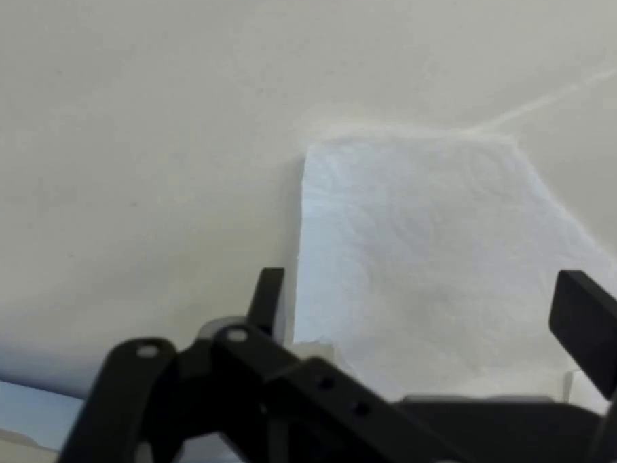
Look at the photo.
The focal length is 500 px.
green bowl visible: No
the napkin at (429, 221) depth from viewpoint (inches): 9
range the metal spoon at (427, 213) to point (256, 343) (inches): Not visible
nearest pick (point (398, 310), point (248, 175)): point (248, 175)
